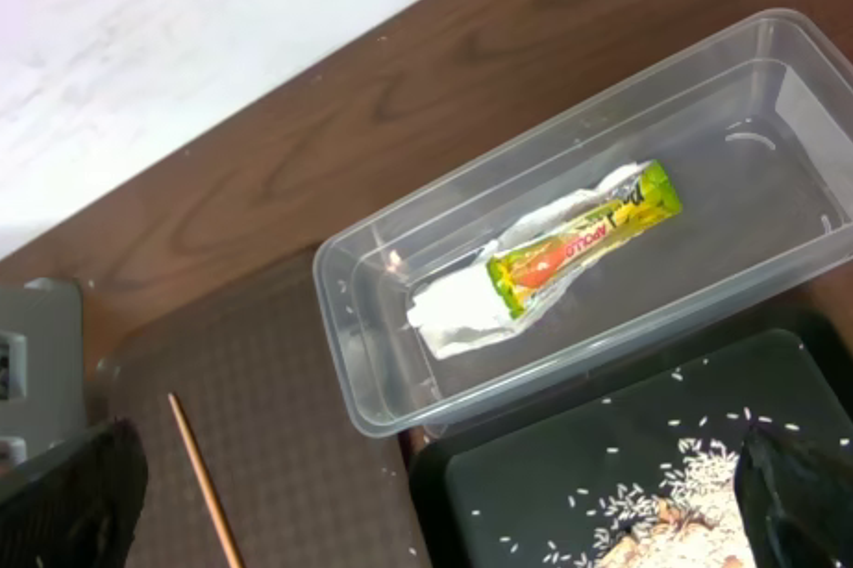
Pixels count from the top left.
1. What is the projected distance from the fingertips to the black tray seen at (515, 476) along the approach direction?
roughly 23.5 cm
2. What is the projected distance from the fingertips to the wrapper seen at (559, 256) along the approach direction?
roughly 30.0 cm
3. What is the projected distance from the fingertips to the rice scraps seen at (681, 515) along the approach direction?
roughly 19.1 cm
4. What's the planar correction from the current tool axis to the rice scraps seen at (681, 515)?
14.9 cm right, then 22.3 cm down
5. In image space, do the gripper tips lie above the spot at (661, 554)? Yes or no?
yes
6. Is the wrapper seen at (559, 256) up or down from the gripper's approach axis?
down
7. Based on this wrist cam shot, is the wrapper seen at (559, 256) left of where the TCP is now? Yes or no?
no
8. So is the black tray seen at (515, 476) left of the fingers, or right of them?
right
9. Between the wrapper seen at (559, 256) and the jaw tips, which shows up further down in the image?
the jaw tips
